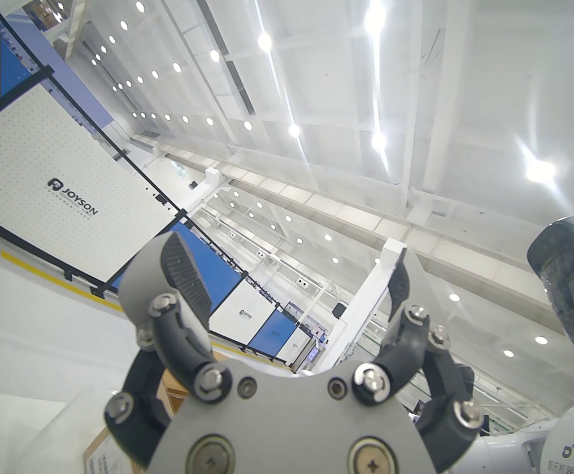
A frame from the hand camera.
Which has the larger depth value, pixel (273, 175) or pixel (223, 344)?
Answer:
pixel (273, 175)
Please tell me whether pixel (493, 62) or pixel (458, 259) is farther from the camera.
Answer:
pixel (458, 259)
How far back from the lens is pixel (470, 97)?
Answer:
about 17.5 ft
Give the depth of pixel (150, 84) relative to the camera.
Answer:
about 40.6 ft
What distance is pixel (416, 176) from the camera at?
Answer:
about 26.4 ft
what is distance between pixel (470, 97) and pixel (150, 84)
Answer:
about 53.0 ft
